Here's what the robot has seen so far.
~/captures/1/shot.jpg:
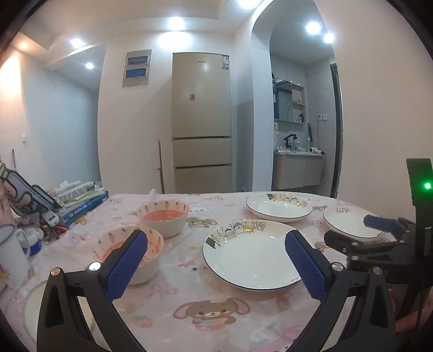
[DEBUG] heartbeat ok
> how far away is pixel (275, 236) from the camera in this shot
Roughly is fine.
The depth is 323 mm.
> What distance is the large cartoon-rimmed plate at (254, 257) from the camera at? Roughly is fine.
It's 266 mm away.
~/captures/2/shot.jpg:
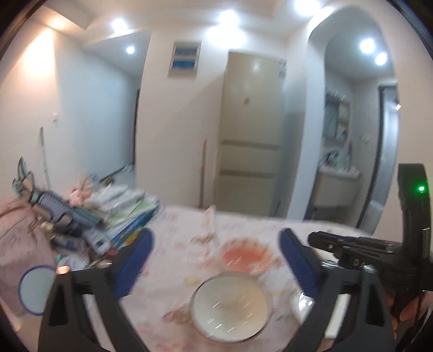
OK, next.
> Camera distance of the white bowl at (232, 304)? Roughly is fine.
Estimated at 208 mm.
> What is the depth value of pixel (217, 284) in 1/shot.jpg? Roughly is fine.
Approximately 212 mm.
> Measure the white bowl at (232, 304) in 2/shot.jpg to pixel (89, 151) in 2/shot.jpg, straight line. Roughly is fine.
They're about 2937 mm apart.
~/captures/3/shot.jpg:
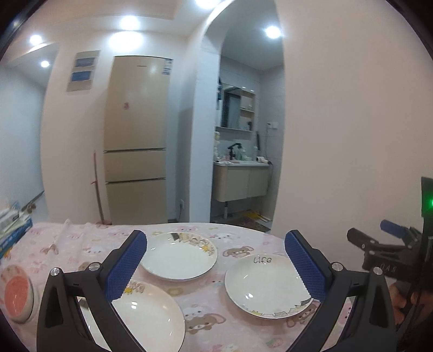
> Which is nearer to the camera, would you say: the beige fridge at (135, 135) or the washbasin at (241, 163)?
The beige fridge is closer.
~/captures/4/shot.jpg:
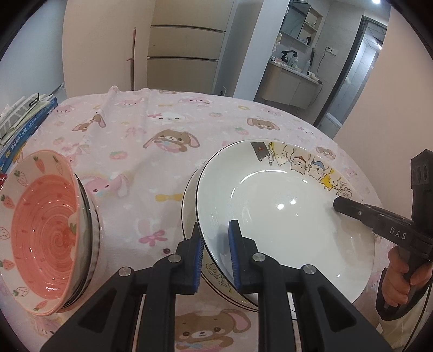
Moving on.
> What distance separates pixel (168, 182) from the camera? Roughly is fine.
Approximately 209 mm.
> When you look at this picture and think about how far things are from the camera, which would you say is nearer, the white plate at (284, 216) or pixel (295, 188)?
I'd say the white plate at (284, 216).
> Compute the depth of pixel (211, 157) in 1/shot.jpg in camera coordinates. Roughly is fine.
It's about 1399 mm away.
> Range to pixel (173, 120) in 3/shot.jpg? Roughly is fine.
1722 mm from the camera.
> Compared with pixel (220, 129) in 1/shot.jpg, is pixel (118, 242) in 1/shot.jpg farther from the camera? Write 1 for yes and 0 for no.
0
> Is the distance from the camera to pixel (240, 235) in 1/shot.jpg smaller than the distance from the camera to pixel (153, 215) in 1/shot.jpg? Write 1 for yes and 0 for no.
1
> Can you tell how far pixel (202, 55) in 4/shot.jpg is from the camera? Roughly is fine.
The camera is 911 mm from pixel (202, 55) in 4/shot.jpg.
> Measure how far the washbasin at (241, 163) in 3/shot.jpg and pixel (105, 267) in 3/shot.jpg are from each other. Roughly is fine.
About 1837 mm apart.
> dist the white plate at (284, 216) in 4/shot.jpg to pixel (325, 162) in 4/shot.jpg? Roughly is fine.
About 97 mm, straight-line.
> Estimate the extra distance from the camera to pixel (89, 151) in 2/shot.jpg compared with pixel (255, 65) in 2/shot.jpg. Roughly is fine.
Estimated 1053 mm.
